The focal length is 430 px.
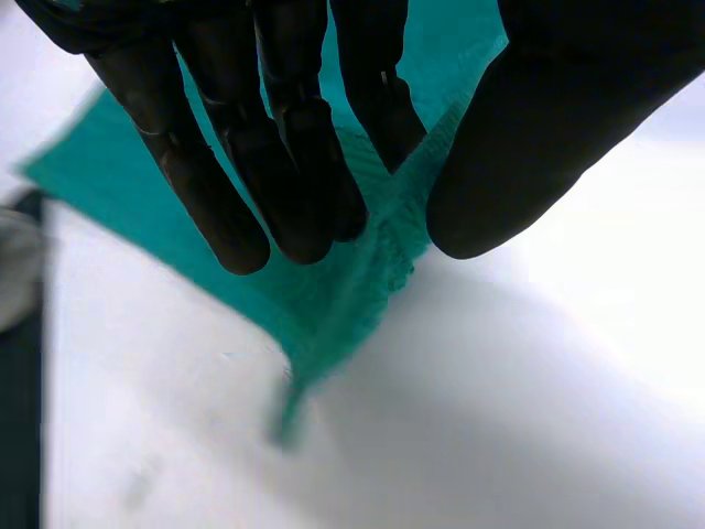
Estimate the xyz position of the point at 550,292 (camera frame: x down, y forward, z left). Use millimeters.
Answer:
(12, 212, -97)

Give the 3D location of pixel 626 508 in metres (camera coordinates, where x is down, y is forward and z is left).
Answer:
(0.098, 0.174, -0.111)

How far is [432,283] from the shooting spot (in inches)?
8.91

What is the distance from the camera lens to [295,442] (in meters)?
0.212

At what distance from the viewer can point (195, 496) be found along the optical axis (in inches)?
8.35

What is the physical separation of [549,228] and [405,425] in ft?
0.408

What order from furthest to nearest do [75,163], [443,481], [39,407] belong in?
[75,163], [39,407], [443,481]

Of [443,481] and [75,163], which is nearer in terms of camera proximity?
[443,481]

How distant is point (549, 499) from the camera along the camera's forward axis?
180 millimetres

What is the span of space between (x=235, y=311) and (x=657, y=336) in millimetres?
213

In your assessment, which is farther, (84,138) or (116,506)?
(84,138)

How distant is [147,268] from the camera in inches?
10.80

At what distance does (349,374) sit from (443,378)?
1.80 inches

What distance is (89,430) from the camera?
23.8 centimetres

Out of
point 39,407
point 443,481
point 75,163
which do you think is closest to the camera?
point 443,481

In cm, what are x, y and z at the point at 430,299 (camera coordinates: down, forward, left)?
(1.6, 22.3, -3.9)

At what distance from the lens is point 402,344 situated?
21.6 centimetres

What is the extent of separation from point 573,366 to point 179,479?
0.200m

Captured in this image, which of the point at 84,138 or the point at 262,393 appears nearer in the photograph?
the point at 262,393

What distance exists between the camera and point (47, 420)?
0.245m

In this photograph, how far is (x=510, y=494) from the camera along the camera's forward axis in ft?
0.602

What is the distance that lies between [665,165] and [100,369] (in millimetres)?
332

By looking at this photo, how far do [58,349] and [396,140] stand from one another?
24.4 cm
